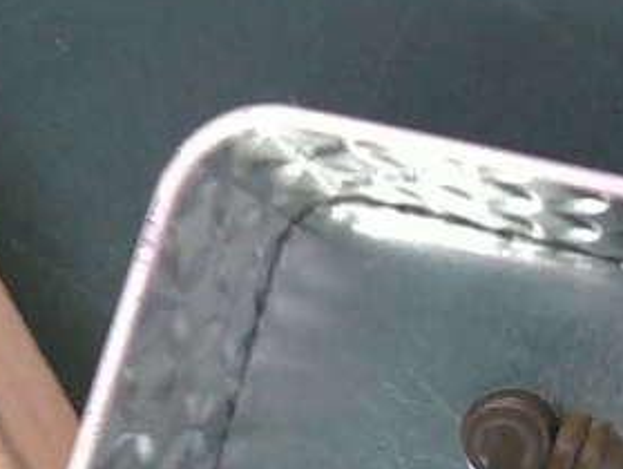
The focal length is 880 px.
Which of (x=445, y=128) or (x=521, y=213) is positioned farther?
(x=445, y=128)

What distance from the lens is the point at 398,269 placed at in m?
0.143

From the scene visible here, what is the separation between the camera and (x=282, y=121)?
0.103 metres

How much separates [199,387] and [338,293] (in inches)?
1.13

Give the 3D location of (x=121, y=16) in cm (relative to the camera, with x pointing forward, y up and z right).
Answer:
(16.9, 3.9, -3.4)

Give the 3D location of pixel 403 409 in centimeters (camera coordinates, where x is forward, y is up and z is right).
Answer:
(13.9, -2.8, 1.5)

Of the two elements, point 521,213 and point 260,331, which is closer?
point 521,213

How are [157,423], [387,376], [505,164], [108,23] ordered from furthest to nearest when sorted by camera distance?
[108,23]
[387,376]
[157,423]
[505,164]

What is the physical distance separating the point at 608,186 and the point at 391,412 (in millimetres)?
60

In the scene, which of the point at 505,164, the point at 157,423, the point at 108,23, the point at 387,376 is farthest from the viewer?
the point at 108,23

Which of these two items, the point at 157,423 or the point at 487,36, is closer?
the point at 157,423

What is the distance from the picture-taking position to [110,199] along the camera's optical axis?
16.3cm

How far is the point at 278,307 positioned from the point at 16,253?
52mm

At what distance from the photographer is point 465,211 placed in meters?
0.129

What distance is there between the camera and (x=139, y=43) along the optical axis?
167mm

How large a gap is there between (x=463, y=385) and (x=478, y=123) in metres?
0.044

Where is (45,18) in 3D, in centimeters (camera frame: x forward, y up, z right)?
(17.3, 3.9, -4.8)

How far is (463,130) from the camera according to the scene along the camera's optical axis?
0.148 meters

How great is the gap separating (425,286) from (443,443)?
25 mm

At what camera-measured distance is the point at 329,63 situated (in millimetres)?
157

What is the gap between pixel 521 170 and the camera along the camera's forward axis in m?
0.096

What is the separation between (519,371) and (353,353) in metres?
0.027

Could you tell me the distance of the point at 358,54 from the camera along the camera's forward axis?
15.6cm
